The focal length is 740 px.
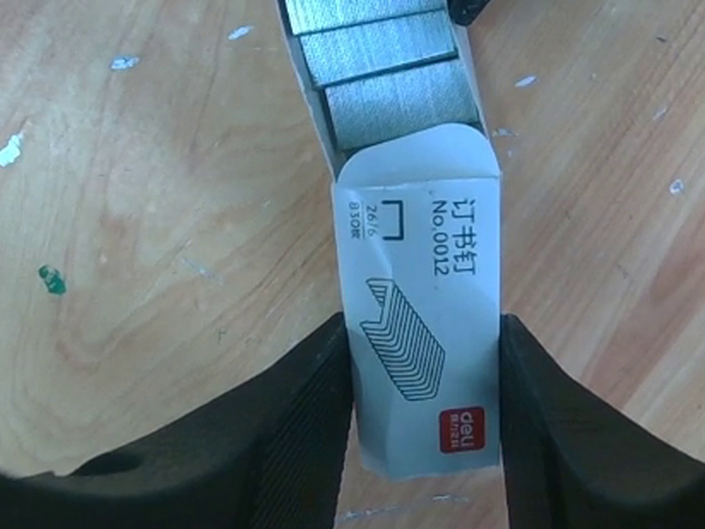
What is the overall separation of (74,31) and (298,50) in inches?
1.64

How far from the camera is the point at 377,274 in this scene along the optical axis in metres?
0.13

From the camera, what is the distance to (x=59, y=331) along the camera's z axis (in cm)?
15.3

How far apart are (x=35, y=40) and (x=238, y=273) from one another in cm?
5.5

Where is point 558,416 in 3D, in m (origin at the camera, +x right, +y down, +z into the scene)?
(0.026, 0.019, 0.091)

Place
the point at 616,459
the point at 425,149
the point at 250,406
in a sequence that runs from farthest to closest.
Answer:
1. the point at 425,149
2. the point at 250,406
3. the point at 616,459

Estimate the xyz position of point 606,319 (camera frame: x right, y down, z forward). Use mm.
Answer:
(56, 12, 157)

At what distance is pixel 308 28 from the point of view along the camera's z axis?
0.12 metres

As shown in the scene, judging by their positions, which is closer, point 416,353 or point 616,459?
point 616,459

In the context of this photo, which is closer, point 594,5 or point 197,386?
point 594,5

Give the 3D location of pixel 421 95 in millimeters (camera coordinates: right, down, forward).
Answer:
(12, -29, 125)

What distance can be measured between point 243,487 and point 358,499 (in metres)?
0.10

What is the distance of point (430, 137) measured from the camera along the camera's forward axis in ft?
0.41

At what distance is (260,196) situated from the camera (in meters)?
0.15

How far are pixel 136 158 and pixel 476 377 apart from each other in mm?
75

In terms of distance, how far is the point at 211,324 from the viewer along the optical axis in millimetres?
153

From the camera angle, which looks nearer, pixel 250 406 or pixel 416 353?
pixel 250 406

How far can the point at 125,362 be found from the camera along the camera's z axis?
0.509 ft

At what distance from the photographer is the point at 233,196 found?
0.15 m

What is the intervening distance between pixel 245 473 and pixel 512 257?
0.292 ft

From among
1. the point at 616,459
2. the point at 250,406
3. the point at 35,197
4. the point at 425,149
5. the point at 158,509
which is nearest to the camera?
the point at 158,509

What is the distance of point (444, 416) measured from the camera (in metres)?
0.13

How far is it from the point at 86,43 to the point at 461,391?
3.57 inches
